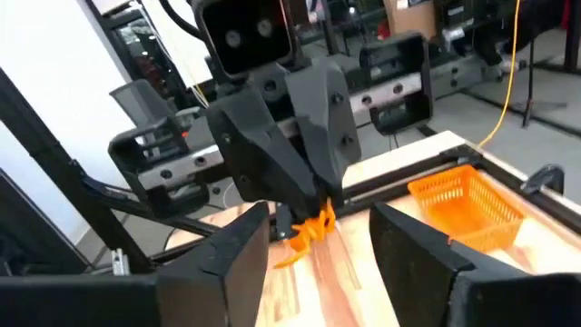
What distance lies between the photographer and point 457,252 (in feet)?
0.22

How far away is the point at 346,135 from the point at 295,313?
381 millimetres

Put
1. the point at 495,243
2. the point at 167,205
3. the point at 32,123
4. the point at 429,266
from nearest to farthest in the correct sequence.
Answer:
the point at 429,266 < the point at 167,205 < the point at 495,243 < the point at 32,123

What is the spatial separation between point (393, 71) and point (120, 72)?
12.091ft

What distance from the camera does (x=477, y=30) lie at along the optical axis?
205.4 centimetres

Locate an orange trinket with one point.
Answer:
(309, 231)

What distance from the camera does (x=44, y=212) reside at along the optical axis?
2199 millimetres

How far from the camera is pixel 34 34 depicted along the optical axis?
238.2 centimetres

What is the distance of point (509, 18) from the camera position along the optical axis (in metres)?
1.91

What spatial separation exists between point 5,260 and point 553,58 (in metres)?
4.58

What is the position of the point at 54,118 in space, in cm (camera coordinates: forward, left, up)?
(237.7, 198.1, 36.5)

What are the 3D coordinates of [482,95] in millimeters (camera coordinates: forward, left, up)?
(2653, -1696, 613)

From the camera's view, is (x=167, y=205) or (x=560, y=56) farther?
(x=560, y=56)

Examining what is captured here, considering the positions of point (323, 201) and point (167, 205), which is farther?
point (167, 205)

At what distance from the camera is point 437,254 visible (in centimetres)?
6.6

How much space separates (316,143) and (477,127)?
2551 millimetres

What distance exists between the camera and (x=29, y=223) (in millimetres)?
1983

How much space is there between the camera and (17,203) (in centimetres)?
194.4
